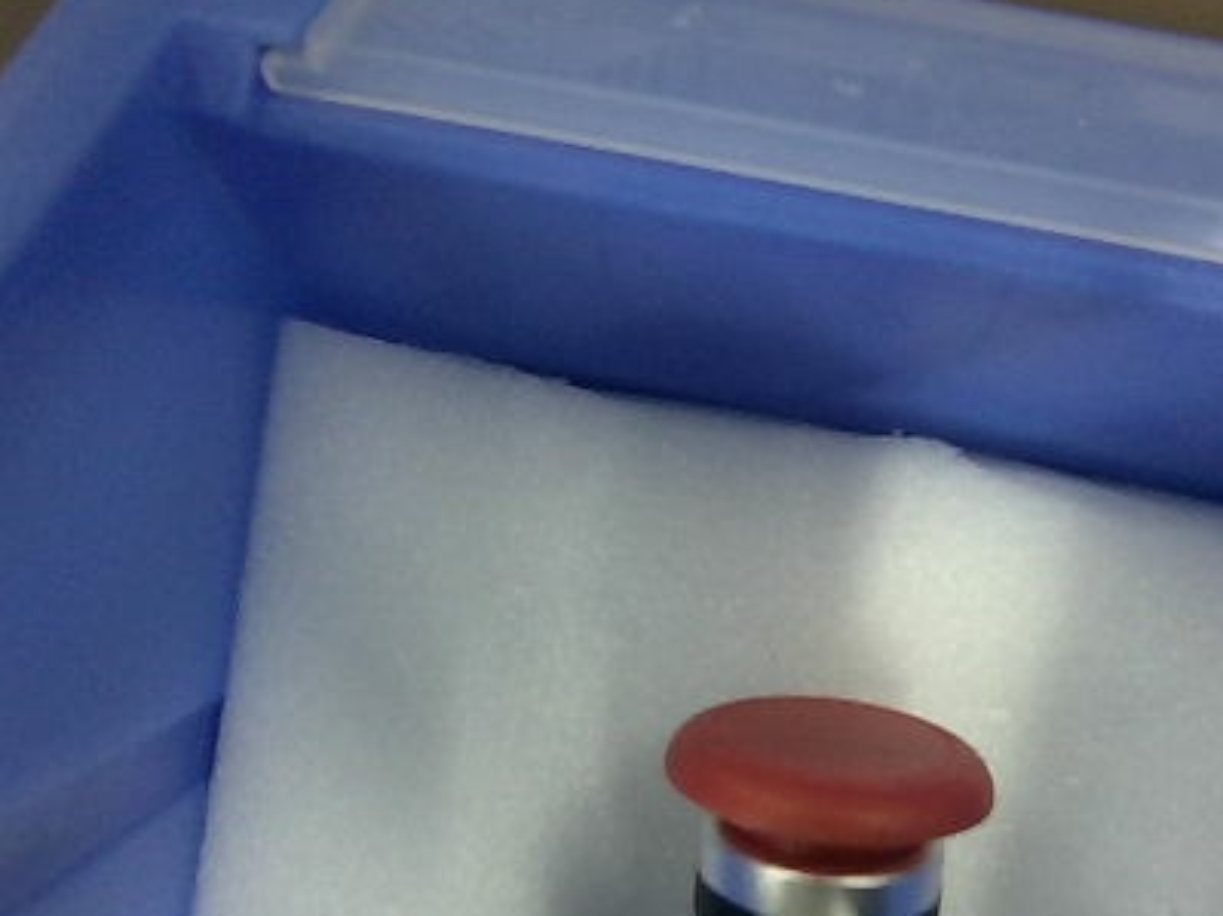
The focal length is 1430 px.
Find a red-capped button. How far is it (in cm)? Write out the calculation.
Position in the image: (832, 785)
Opposite edges: (666, 762), (987, 808)
Size in pixels = √((987 - 666)² + (808 - 762)²) = 324 px
Real size ≈ 3.8 cm
Depth = focal length · real size / size in pixels = 1430 · 3.8 / 324 = 16.8 cm
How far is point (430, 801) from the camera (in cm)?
19.5
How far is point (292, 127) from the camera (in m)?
0.148
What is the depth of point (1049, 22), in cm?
16.2
